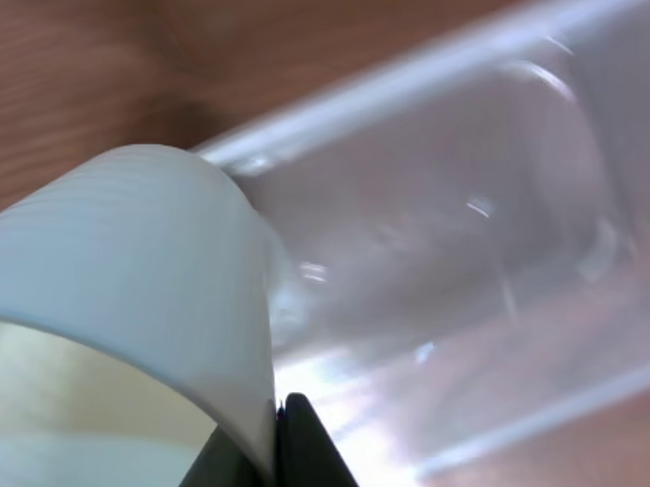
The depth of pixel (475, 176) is 34.4 cm.
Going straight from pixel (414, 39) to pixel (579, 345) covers 23.6 cm.
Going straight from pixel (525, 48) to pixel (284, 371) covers 26.3 cm.
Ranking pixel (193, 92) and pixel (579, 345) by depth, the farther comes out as pixel (579, 345).
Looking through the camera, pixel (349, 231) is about 33.7 cm away.
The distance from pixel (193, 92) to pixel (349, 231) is 13.5 cm.
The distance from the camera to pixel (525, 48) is 33.8 cm.
